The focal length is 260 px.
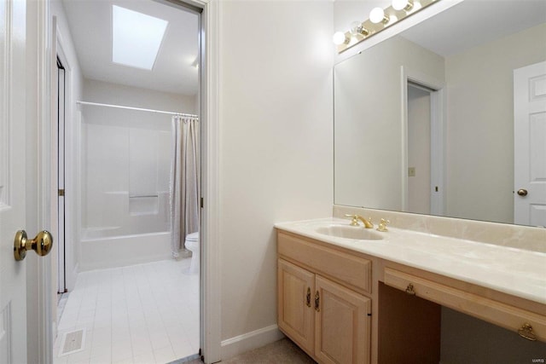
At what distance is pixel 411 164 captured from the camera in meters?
1.66

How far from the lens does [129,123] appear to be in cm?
385

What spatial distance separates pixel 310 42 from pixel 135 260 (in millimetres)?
3156

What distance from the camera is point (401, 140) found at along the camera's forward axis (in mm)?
1712

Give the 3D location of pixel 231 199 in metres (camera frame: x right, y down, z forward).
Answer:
(-0.26, 0.11, 1.62)

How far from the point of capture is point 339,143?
2.05 metres

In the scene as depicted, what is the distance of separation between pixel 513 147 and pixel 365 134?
0.86 m

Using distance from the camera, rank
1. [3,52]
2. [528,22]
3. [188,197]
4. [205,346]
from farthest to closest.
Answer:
[188,197] → [205,346] → [528,22] → [3,52]

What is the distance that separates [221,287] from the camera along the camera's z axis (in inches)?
62.2

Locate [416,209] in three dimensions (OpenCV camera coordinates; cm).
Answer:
(87, 16, 158)

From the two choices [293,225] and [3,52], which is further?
[293,225]

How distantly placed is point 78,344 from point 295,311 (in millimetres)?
1432

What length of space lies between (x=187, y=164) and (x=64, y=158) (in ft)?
4.90

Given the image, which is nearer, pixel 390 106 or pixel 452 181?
pixel 452 181

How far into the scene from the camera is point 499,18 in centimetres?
126

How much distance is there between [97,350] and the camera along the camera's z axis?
165 centimetres

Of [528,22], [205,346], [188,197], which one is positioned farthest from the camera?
[188,197]

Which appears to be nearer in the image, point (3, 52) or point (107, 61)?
point (3, 52)

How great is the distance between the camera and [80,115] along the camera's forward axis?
3020mm

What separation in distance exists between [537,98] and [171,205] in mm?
3588

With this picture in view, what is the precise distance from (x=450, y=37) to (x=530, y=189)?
2.87ft

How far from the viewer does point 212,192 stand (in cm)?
154

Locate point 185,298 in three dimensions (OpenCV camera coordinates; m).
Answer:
(-0.79, 1.06, 2.38)
